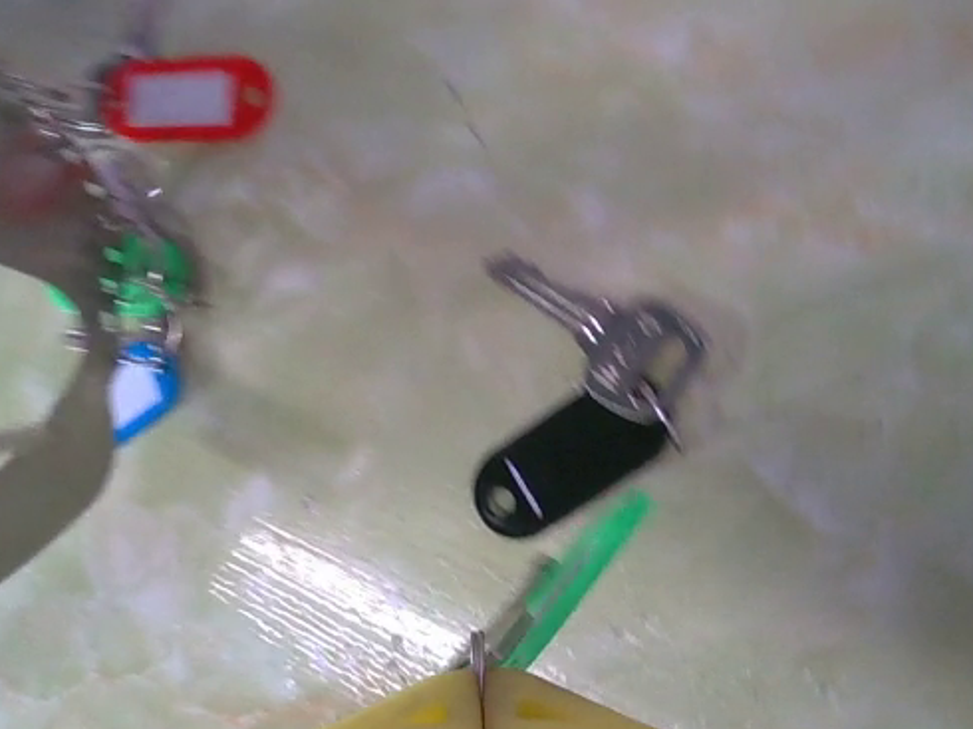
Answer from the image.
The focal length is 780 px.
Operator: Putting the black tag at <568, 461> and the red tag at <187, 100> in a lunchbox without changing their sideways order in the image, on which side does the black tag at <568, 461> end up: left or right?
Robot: right
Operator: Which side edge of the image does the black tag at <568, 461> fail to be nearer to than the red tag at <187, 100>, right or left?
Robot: left
